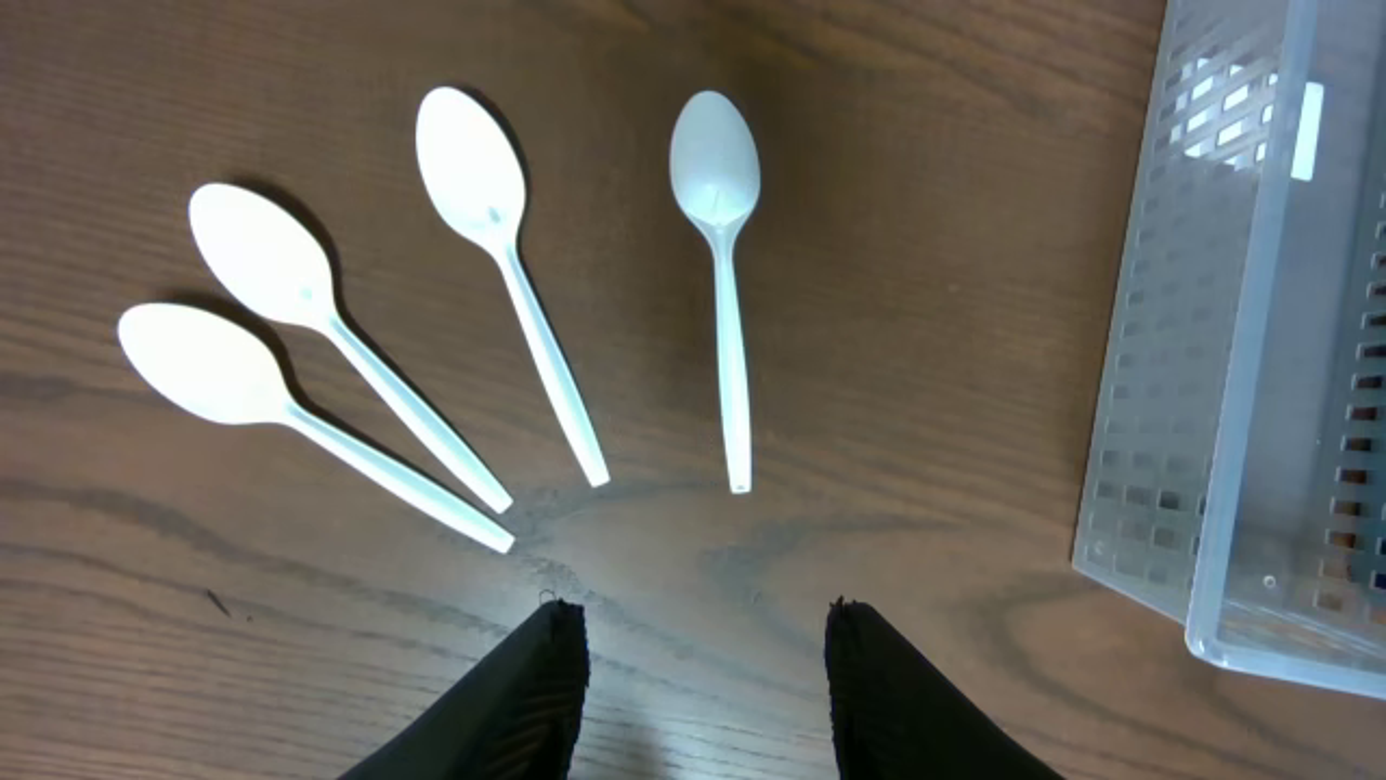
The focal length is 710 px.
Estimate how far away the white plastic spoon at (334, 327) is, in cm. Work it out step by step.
Actual size: about 17.3 cm
Edge pixels: (197, 190), (510, 502)
Size in pixels = sqrt((510 - 197)^2 + (502 - 190)^2) = 442 px
Distance from the camera = focal length * actual size / size in pixels = 710 * 17.3 / 442 = 27.8 cm
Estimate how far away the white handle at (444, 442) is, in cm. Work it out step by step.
Actual size: about 10.1 cm
Edge pixels: (330, 328), (507, 505)
Size in pixels = sqrt((507 - 330)^2 + (505 - 328)^2) = 250 px
Distance from the camera = focal length * actual size / size in pixels = 710 * 10.1 / 250 = 28.7 cm
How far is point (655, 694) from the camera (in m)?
0.288
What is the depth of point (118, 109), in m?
0.281
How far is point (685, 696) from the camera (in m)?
0.289
